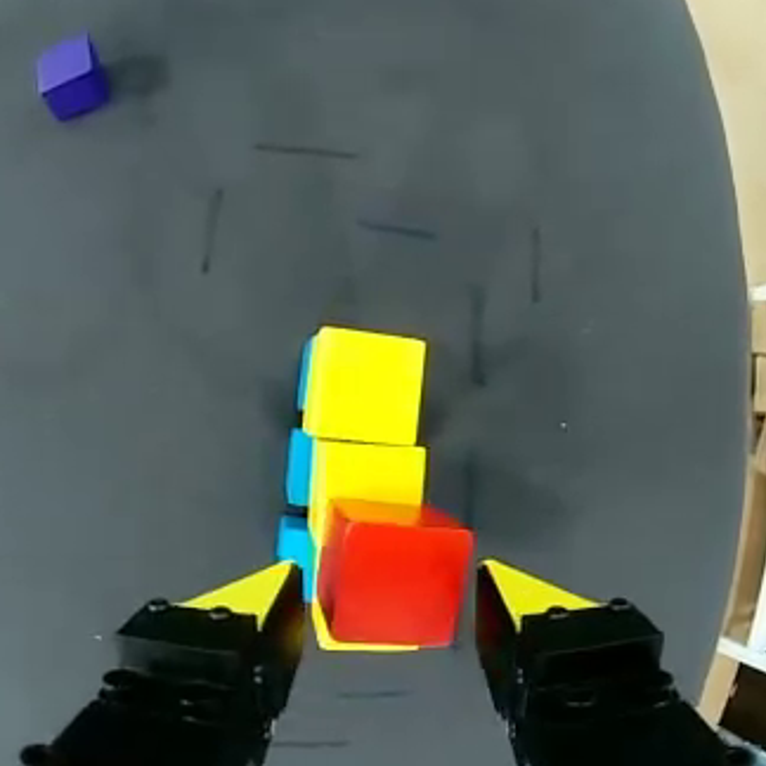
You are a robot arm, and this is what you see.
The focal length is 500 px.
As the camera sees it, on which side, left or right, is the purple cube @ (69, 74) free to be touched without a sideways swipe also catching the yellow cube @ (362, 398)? left
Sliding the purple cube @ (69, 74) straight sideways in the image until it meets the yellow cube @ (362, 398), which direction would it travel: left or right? right
